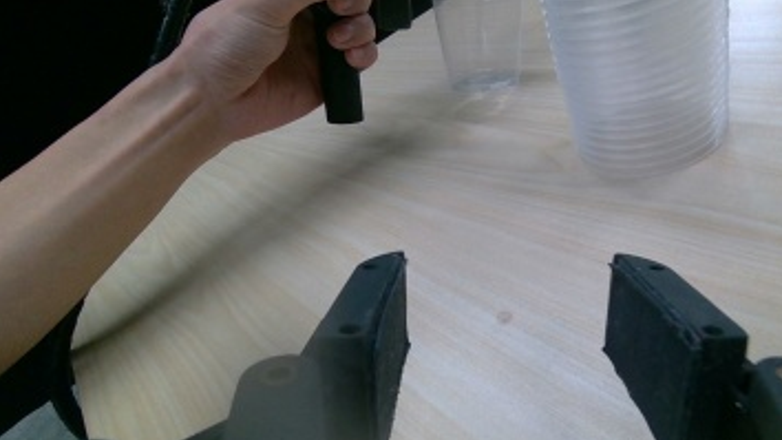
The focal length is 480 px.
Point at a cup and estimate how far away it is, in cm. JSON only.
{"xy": [639, 45], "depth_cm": 17.5}
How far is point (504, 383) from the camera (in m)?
0.163
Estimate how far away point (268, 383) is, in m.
0.067
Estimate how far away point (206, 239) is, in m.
0.331
